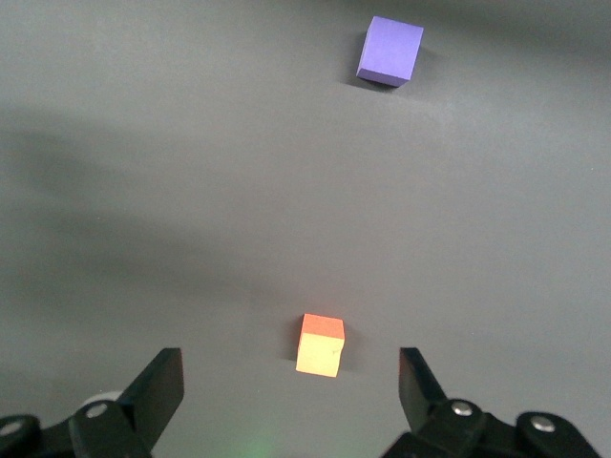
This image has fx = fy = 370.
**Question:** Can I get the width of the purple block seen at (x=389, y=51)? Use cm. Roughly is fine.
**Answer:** 7 centimeters

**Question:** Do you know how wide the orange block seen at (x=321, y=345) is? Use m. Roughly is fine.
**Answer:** 0.06 meters

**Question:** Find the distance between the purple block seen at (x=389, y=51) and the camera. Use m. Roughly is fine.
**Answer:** 0.44 meters

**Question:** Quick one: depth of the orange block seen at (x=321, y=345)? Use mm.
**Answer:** 517 millimeters

